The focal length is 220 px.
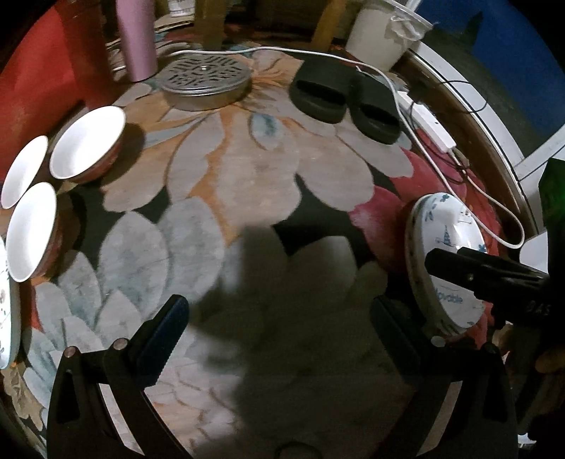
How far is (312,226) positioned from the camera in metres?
0.223

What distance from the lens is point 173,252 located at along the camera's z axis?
0.183 meters

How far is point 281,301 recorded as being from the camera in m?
0.190

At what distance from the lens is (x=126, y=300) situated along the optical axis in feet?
0.513

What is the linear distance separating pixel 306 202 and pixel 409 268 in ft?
0.444

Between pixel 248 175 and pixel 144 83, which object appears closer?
pixel 248 175

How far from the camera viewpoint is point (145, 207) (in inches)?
7.46

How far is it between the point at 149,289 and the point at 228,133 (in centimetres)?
19.8

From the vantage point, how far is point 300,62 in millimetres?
358

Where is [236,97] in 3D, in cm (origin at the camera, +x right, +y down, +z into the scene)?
(-6.5, -19.6, 26.1)

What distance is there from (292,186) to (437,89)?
0.632 meters

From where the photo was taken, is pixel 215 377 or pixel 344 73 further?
pixel 344 73

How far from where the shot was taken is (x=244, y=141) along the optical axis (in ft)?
0.799

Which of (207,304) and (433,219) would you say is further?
(433,219)

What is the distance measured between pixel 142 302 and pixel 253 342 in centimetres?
10.7

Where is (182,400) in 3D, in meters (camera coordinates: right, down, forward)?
(-0.089, 0.147, 0.137)

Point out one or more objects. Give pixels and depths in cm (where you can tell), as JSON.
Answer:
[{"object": "round metal grate lid", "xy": [204, 76], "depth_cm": 22.9}, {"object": "white bucket", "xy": [384, 31]}, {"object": "pink tumbler", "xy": [138, 38]}, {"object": "rug", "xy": [247, 169], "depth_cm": 22.9}]

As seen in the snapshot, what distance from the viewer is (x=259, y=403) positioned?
15.2cm
